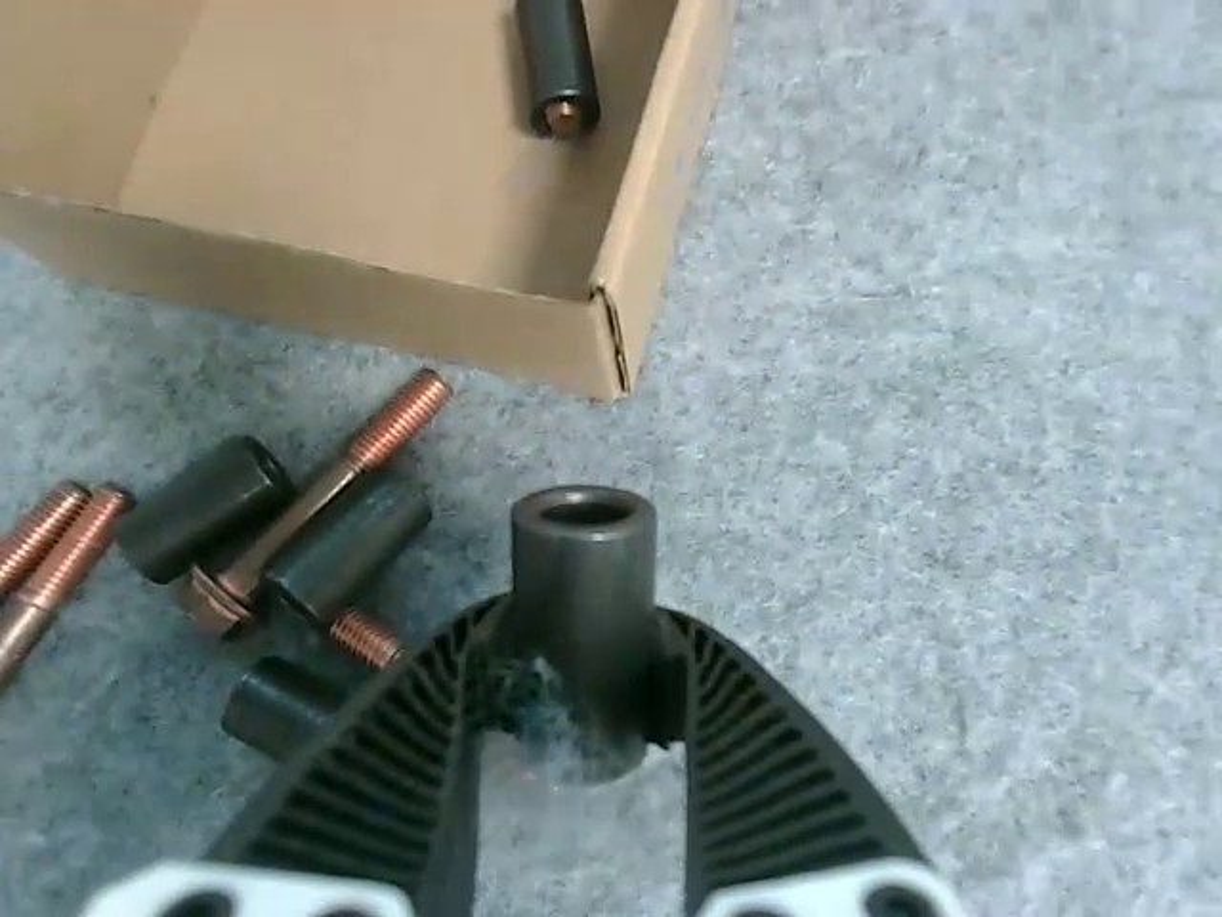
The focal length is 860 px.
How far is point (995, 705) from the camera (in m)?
0.181
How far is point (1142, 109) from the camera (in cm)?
21.8
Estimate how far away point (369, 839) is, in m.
0.081
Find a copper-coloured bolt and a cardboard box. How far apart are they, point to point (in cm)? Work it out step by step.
Copper-coloured bolt: pixel (214, 597), depth ~ 18.2 cm
Cardboard box: pixel (325, 167), depth ~ 22.4 cm
Offset across the image ~ 10.5 cm
Depth offset = 22.4 - 18.2 = 4.2 cm
Total distance = sqrt(offset across the image**2 + depth offset**2) = sqrt(10.5**2 + 4.2**2) = 11.3 cm
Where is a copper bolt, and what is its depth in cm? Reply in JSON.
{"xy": [23, 549], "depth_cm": 19.4}
